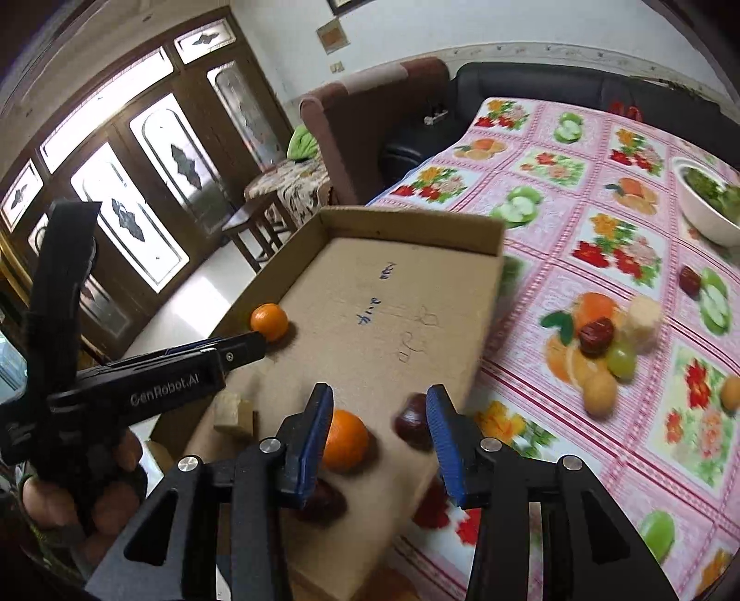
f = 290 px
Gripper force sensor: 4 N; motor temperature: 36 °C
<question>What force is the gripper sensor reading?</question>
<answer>The gripper force sensor reads 4 N.</answer>
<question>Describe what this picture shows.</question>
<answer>A black gripper is held near a table with a fruit-and-flower patterned cloth, where there are small fruits, a white bowl of greens and a shallow cardboard box, with seating and glass-paned doors in the background.</answer>
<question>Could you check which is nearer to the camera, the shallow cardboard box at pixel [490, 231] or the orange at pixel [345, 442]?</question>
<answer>It looks like the orange is nearer.</answer>
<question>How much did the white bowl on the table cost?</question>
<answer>I can't tell the bowl's price from a photo.</answer>
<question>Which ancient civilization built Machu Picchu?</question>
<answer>Machu Picchu was built by the Inca.</answer>
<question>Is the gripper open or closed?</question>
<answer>It is open.</answer>
